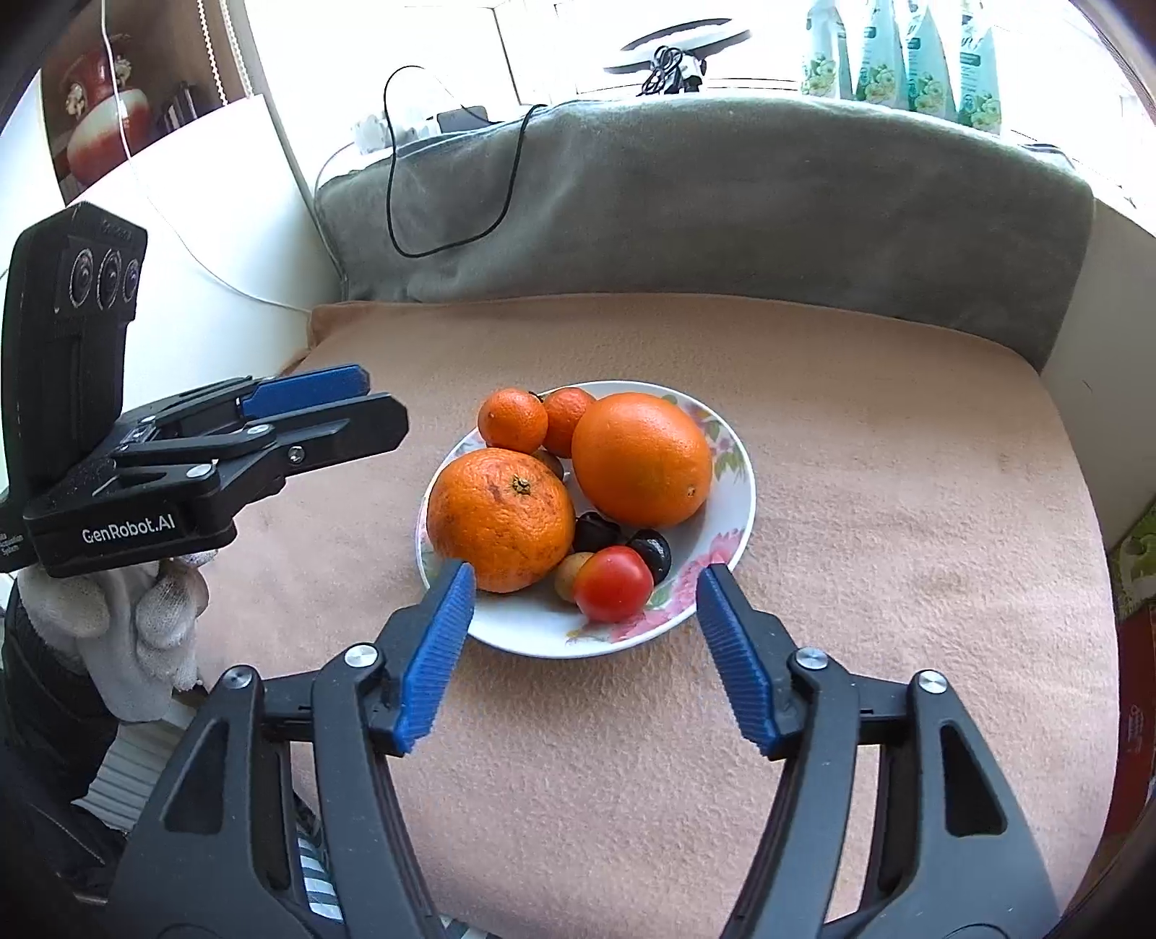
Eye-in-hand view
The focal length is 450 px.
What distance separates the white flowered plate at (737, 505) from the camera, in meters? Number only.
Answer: 0.201
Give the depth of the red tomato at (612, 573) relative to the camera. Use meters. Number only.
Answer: 0.174
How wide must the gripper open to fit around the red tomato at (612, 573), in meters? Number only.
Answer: 0.033
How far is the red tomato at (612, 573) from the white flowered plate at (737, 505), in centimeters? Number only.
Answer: 7.1
